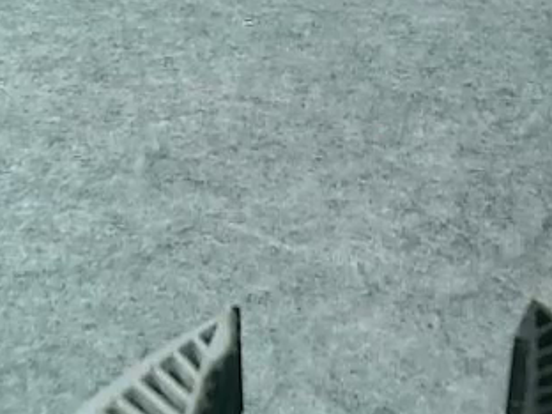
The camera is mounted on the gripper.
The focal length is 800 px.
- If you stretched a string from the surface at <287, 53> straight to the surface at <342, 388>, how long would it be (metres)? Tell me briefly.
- The distance from the surface at <287, 53> to the surface at <342, 388> is 0.164 m.
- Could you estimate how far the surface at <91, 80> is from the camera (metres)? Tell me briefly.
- From the lens, the surface at <91, 80> is about 0.342 m away.
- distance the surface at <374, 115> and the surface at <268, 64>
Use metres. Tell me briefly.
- The Euclidean distance from the surface at <374, 115> to the surface at <268, 64> measures 0.055 m.
